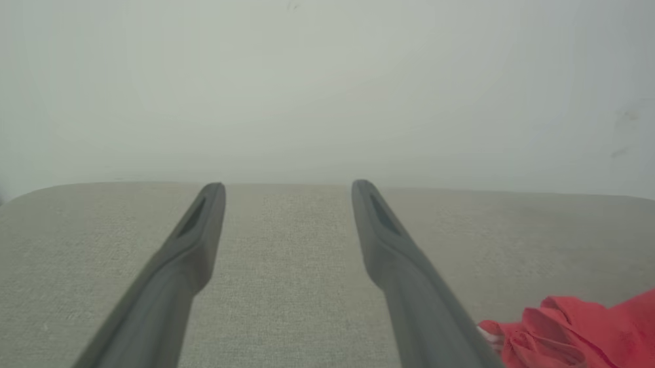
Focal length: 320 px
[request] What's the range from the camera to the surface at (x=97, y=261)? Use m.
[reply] I'd estimate 0.304 metres.
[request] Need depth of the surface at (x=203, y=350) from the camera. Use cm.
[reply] Maybe 23.9 centimetres.
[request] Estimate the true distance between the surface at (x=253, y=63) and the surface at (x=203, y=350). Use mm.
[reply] About 485 millimetres, straight-line.
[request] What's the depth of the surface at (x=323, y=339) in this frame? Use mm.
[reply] I'd estimate 259 millimetres.
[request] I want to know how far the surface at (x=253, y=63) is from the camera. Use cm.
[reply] About 57.2 centimetres from the camera.
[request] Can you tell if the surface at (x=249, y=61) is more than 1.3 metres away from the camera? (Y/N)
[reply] N.
